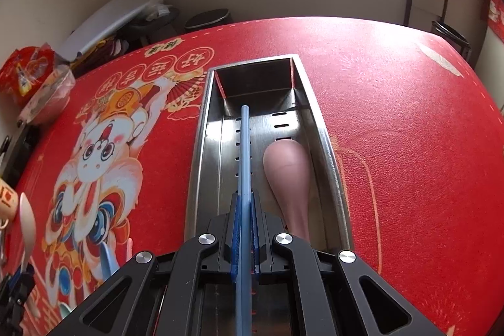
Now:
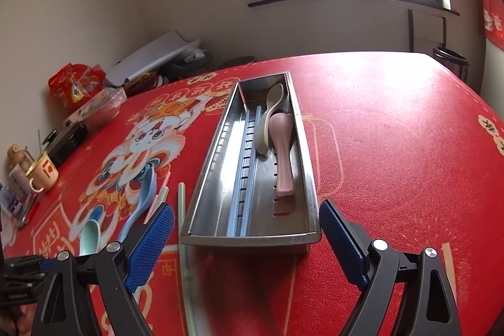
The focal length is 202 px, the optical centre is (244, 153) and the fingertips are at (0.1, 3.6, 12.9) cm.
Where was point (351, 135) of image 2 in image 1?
[393, 188]
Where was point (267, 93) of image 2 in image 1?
[258, 84]
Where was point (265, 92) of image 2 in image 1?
[255, 83]
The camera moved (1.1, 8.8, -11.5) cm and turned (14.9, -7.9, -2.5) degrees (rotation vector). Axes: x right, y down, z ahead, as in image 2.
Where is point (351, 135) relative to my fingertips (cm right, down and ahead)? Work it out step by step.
Match in image 1: (393, 188)
Lens distortion: too large to triangulate
Estimated depth ≈ 21.7 cm
Right of the camera ≈ 12.8 cm
Down from the camera ≈ -2.1 cm
Offset = (right, down, depth) − fingertips = (12.8, -2.1, 21.7) − (0.1, 3.6, 12.9) = (12.7, -5.7, 8.8) cm
Is that point where the fingertips would close? no
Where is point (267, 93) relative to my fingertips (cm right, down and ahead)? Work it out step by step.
Match in image 1: (258, 84)
Lens distortion: small
With the camera's turn undone = (258, 84) rotated by (-14.9, 7.9, 2.5) degrees = (287, 140)
Disparity in y = 140 − 93 = 47 px
Pixels from centre = 140 − 153 = -13 px
Depth = (focal length × move down − pixels from centre × move ahead) / disparity = (202 × 8.8 − (-13) × (-11.5)) / 47 = (1777.6 − 149.5) / 47 = 1628.1 / 47 = 34.6 cm
Right of the camera ≈ 4.2 cm
Down from the camera ≈ -10.7 cm
Offset = (right, down, depth) − fingertips = (4.2, -10.7, 34.6) − (0.1, 3.6, 12.9) = (4.1, -14.3, 21.7) cm
Is that point where the fingertips would close? no
